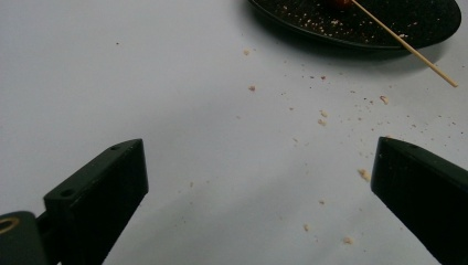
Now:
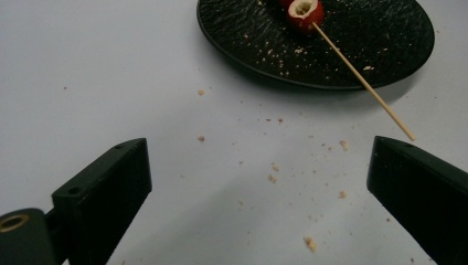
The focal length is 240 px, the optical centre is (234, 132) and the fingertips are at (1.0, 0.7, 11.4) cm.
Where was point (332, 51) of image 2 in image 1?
[365, 24]
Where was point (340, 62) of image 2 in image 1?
[376, 29]
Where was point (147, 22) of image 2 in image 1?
out of view
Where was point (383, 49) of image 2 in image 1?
[413, 23]
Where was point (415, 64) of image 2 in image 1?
[447, 32]
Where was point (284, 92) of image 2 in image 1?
[323, 56]
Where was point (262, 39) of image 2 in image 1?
[300, 11]
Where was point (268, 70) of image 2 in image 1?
[312, 31]
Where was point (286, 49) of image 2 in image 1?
[323, 20]
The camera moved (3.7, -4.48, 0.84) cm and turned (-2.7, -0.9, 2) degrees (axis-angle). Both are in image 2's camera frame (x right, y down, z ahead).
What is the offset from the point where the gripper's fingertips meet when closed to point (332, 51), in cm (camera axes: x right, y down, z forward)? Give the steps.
Same point in image 1: (365, 24)
Lens distortion: small
Without the rotation = (365, 24) rotated by (2.7, 0.9, -2) degrees = (369, 4)
Disparity in y = 4 - 51 = -47 px
Pixels from centre = 4 - 132 = -128 px
Depth = (focal length · move down - pixels from centre · move ahead) / disparity = (240 · (-4.48) - (-128) · 0.84) / (-47) = (-1075.2 - (-107.52)) / (-47) = -967.68 / (-47) = 20.6 cm
Right of the camera = (x - centre x) · depth / focal length = (332 - 234) · 20.6 / 240 = 8.4 cm
Down from the camera = (y - centre y) · depth / focal length = (51 - 132) · 20.6 / 240 = -7.0 cm
From the fingertips = (right, down, depth) - fingertips = (8.4, -7.0, 20.6) - (1.0, 0.7, 11.4) = (7.4, -7.7, 9.2) cm
Would closing now pinch that exact spot? no
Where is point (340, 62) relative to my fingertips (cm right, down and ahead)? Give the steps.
Same point in image 1: (376, 29)
Lens distortion: small
Without the rotation = (376, 29) rotated by (2.7, 0.9, -2) degrees = (380, 9)
Disparity in y = 9 - 62 = -53 px
Pixels from centre = 9 - 132 = -123 px
Depth = (focal length · move down - pixels from centre · move ahead) / disparity = (240 · (-4.48) - (-123) · 0.84) / (-53) = (-1075.2 - (-103.32)) / (-53) = -971.88 / (-53) = 18.3 cm
Right of the camera = (x - centre x) · depth / focal length = (340 - 234) · 18.3 / 240 = 8.1 cm
Down from the camera = (y - centre y) · depth / focal length = (62 - 132) · 18.3 / 240 = -5.3 cm
From the fingertips = (right, down, depth) - fingertips = (8.1, -5.3, 18.3) - (1.0, 0.7, 11.4) = (7.1, -6.0, 6.9) cm
Would closing now pinch that exact spot? no
